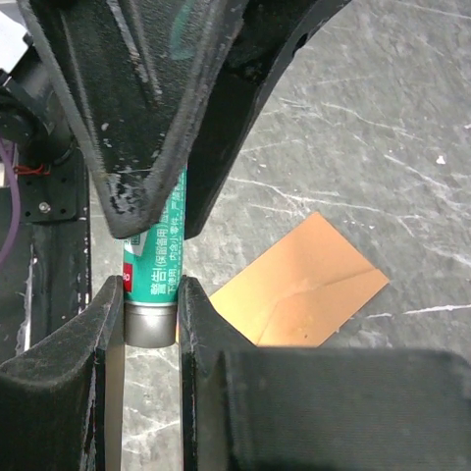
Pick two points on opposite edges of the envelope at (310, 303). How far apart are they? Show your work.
Actual size ≈ 10.9 cm
Edge pixels: (264, 253), (336, 331)
Size in the image = √((336 − 264)² + (331 − 253)²) = 106 px
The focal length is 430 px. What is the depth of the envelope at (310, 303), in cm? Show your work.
Depth = focal length × actual size ÷ size in the image = 430 × 10.9 ÷ 106 = 44.2 cm
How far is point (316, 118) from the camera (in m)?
0.55
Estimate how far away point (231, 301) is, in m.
0.46
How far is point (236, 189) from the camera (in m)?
0.51
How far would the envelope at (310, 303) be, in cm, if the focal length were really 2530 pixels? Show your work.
Depth = focal length × actual size ÷ size in the image = 2530 × 10.9 ÷ 106 = 260.2 cm
